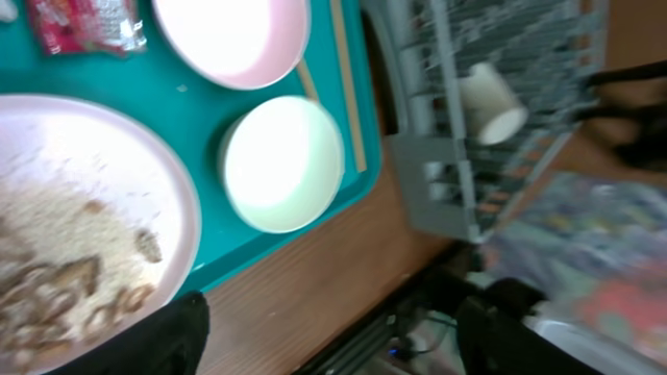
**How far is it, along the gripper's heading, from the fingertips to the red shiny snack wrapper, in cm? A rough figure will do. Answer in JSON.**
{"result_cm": 16}

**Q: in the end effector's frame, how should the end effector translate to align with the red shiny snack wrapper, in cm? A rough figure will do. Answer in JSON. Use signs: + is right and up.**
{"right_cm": -16, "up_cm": 7}

